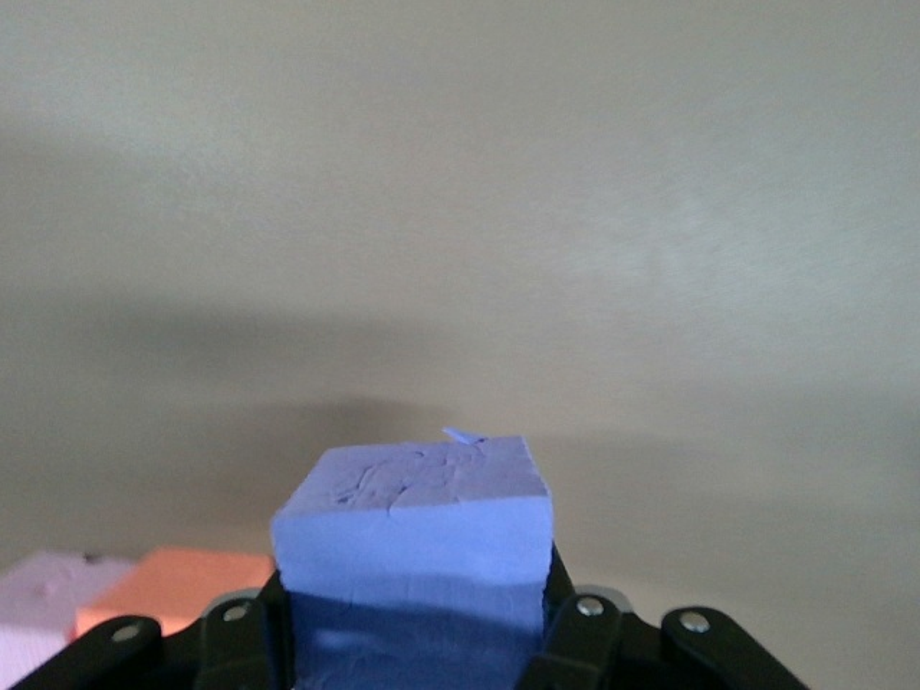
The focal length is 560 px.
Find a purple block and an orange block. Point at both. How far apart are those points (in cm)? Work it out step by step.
Purple block: pixel (413, 546), depth ≈ 11.9 cm
Orange block: pixel (174, 582), depth ≈ 25.1 cm
Difference in the image plane ≈ 13.7 cm
Depth difference = 25.1 − 11.9 = 13.2 cm
Distance = √(difference in the image plane² + depth difference²) = √(13.7² + 13.2²) = 19.0 cm
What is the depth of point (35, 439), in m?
0.285
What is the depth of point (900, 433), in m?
0.273
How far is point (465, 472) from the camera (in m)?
0.139
